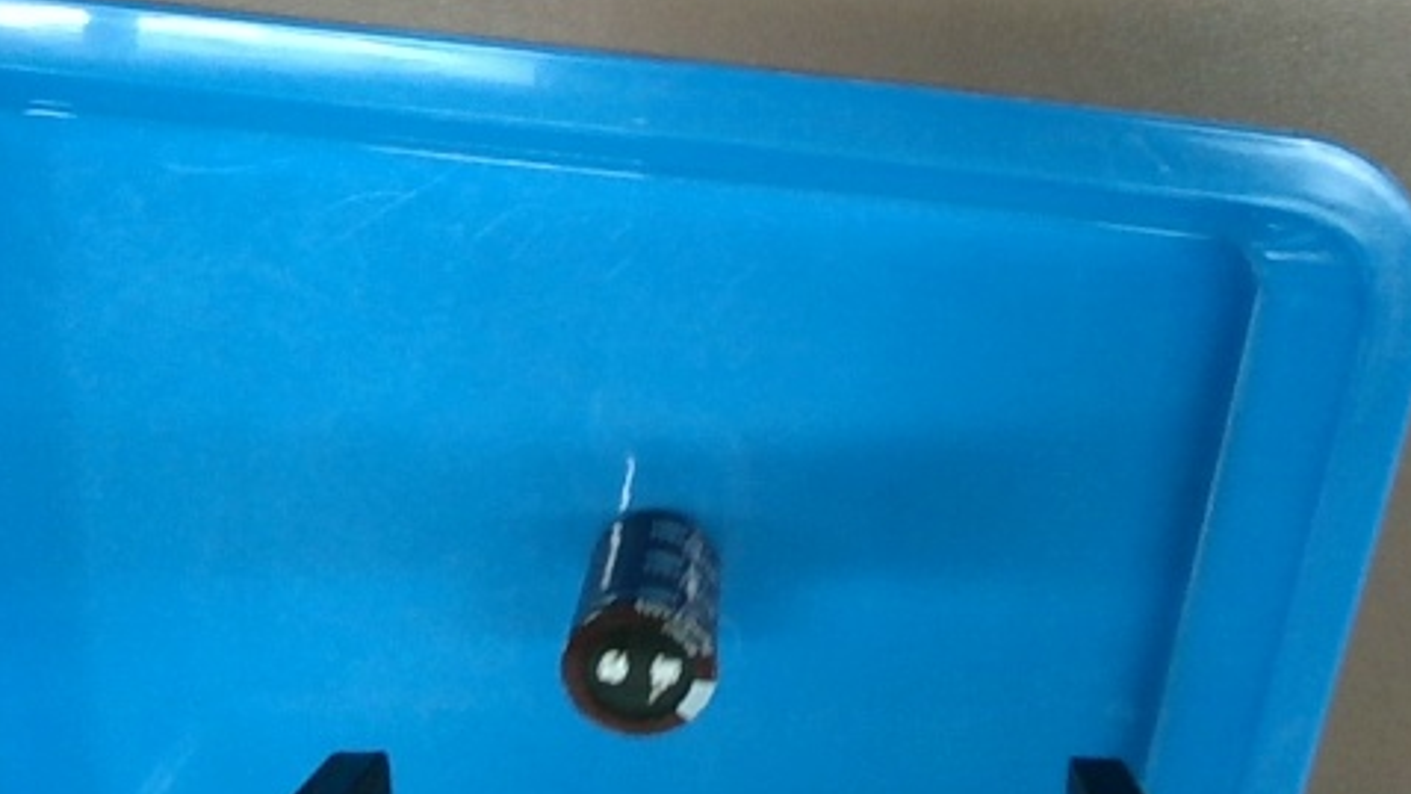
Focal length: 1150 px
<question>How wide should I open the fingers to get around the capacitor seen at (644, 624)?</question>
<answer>2.9 centimeters.</answer>
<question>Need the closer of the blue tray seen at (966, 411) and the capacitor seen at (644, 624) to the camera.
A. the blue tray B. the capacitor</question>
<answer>B. the capacitor</answer>
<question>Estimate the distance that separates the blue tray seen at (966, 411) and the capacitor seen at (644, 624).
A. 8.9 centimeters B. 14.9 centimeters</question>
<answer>A. 8.9 centimeters</answer>
